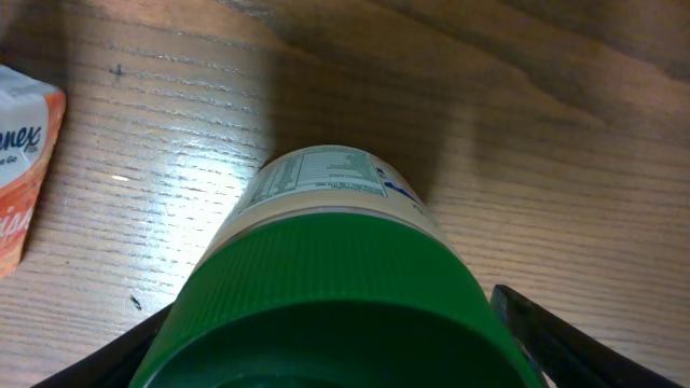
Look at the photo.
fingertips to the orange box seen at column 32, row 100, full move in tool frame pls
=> 3.4 inches left, 2.1 inches up and 1.0 inches forward.
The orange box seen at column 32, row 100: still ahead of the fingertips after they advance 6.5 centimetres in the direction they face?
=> No.
